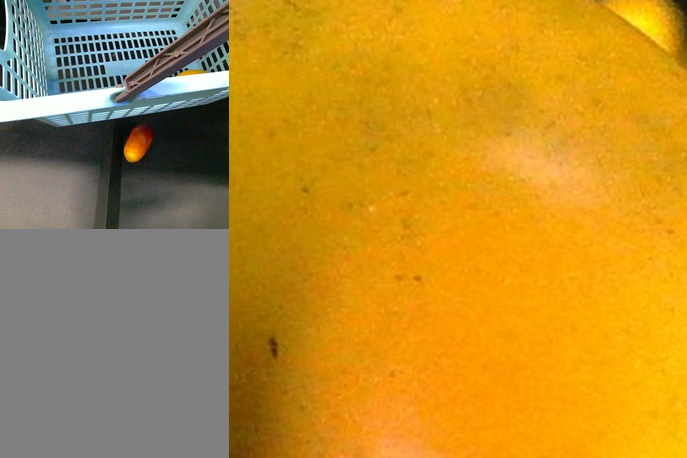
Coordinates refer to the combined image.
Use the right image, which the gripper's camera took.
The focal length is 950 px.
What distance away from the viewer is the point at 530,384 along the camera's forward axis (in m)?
0.067

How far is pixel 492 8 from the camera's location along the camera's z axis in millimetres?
78

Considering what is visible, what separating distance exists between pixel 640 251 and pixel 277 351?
0.027 metres

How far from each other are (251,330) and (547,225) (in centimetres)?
2.3

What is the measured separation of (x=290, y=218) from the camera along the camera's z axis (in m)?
0.069

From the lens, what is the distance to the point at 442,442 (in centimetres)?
6.6

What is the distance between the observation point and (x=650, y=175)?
0.073m

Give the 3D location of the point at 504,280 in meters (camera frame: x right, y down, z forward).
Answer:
(0.003, 0.004, 0.068)

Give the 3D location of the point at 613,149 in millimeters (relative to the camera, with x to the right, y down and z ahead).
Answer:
(12, -6, 72)

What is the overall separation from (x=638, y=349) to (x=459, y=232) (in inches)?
0.60

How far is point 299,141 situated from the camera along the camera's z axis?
0.233 feet

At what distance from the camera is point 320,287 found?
68 millimetres

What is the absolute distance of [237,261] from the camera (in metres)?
0.070
